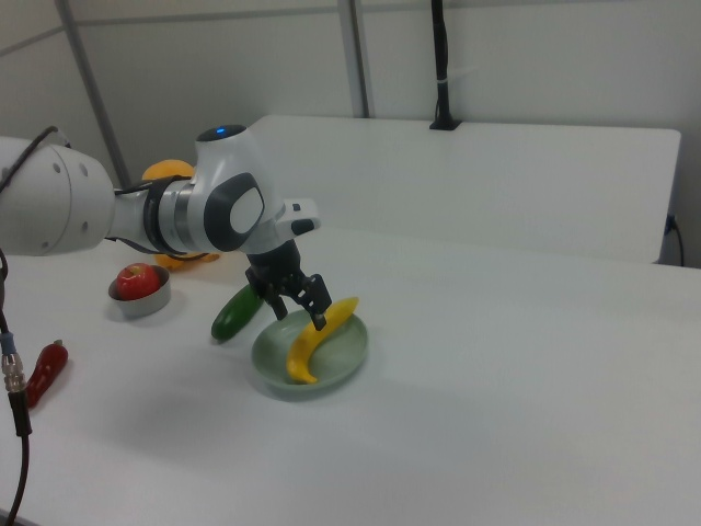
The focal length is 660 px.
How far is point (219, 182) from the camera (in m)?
0.836
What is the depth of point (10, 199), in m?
0.563
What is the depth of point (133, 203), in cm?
85.3
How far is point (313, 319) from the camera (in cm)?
103.4
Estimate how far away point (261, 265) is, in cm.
97.2
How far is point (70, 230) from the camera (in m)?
0.621
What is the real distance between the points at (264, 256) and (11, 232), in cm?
42.3
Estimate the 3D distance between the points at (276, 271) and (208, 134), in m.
0.222
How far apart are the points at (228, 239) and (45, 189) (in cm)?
27.7
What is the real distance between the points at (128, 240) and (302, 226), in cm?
23.7
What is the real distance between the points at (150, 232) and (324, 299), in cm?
28.6
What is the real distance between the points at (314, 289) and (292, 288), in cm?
4.2
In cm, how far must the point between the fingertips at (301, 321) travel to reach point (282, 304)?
4.6
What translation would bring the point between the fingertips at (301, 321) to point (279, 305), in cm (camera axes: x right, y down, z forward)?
-3.7, -2.6, 1.1
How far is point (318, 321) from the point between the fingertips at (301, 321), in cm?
5.1
